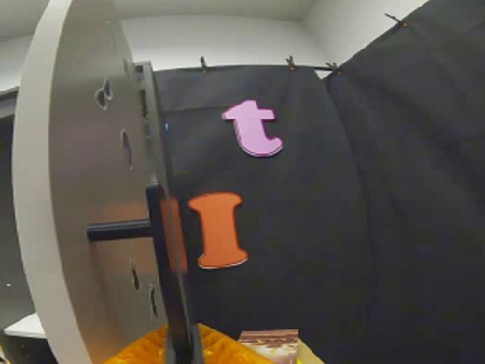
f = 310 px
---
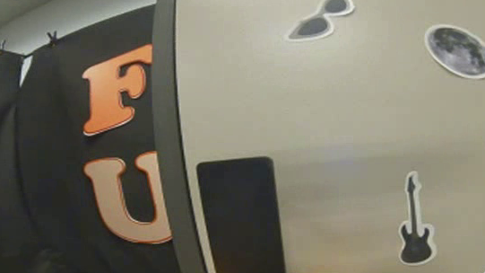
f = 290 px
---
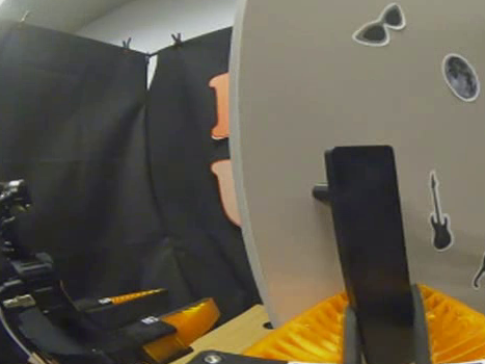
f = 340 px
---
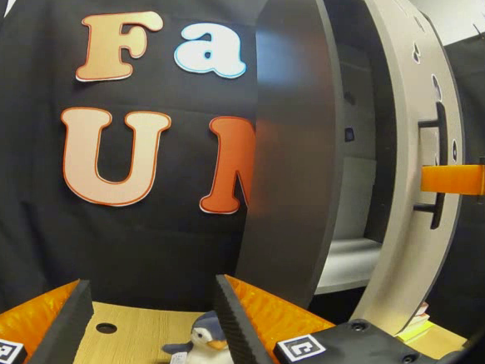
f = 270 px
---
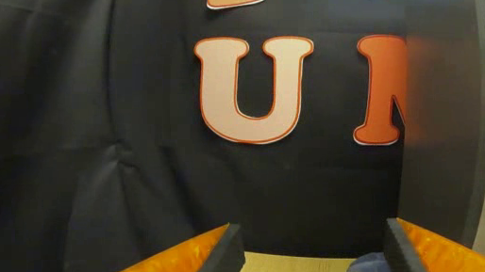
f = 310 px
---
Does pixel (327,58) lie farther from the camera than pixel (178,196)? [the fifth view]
Nope.

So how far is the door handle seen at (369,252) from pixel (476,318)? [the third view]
About 0.052 m.

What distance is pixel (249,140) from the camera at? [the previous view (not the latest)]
About 0.760 m.

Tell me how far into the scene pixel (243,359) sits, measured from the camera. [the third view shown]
About 0.085 m.

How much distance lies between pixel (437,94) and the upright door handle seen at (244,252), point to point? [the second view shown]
About 0.138 m.

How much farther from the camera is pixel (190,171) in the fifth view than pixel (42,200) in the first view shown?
0.794 m.

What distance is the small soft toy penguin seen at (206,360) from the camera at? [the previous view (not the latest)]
About 0.409 m.

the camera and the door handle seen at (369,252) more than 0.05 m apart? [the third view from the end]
Yep.

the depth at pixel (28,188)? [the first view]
About 0.075 m.

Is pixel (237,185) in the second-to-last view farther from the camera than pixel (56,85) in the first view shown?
Yep.

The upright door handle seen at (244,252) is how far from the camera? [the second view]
About 0.110 m.

